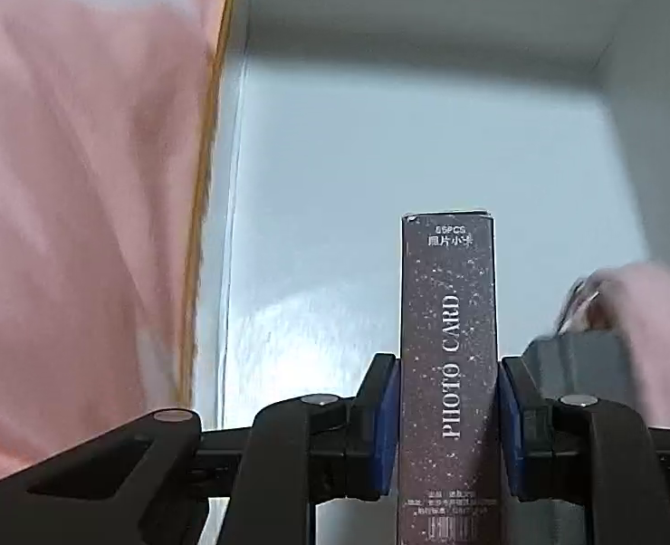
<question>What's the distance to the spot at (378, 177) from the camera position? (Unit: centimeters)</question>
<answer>32.8 centimeters</answer>
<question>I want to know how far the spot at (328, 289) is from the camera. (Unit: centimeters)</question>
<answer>30.0 centimeters</answer>
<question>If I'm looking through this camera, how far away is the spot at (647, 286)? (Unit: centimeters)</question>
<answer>23.0 centimeters</answer>
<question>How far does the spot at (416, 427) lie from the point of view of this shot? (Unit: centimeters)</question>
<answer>13.9 centimeters</answer>
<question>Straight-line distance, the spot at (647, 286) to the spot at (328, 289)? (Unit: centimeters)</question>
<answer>13.7 centimeters</answer>
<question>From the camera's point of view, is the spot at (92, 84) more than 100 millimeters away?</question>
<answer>yes</answer>
